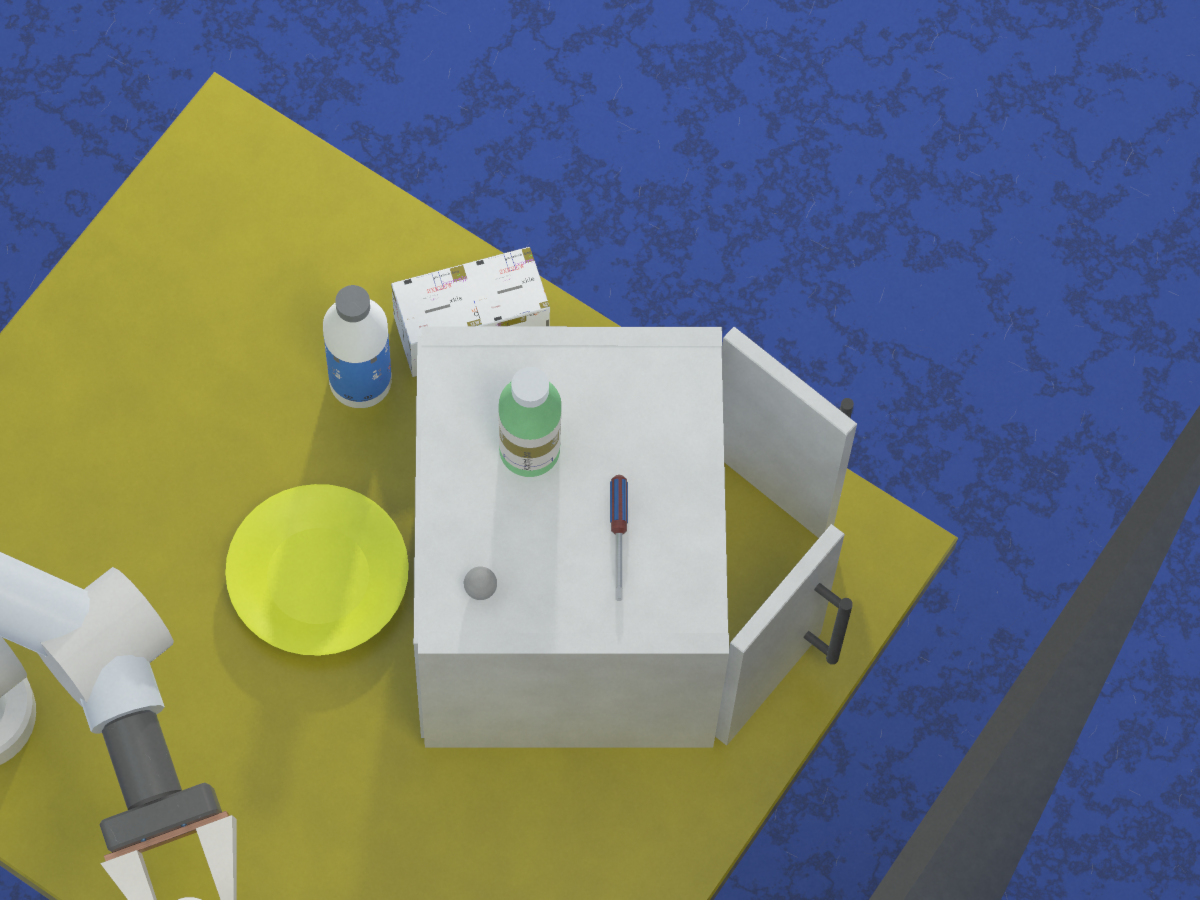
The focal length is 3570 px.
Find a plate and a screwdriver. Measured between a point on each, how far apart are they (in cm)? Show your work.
Plate: at (317, 569), depth ≈ 319.5 cm
Screwdriver: at (619, 524), depth ≈ 293.6 cm
Offset across the image ≈ 27.3 cm
Depth offset = 319.5 - 293.6 = 25.9 cm
Straight-line distance = √(offset across the image² + depth offset²) = √(27.3² + 25.9²) = 37.6 cm
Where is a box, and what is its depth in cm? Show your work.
Location: (471, 298)
Edges: (399, 331), (542, 286)
Size in pixels = √((542 - 399)² + (331 - 286)²) = 150 px
True size ≈ 13.6 cm
Distance = focal length · true size / size in pixels = 3570 · 13.6 / 150 = 323.7 cm
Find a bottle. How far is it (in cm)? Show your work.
Location: (357, 349)
Edges: (325, 349), (388, 343)
Size in pixels = √((388 - 325)² + (349 - 343)²) = 63 px
True size ≈ 5.6 cm
Distance = focal length · true size / size in pixels = 3570 · 5.6 / 63 = 317.3 cm
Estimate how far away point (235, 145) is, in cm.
335.8
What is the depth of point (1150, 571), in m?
2.941
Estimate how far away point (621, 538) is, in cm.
293.7
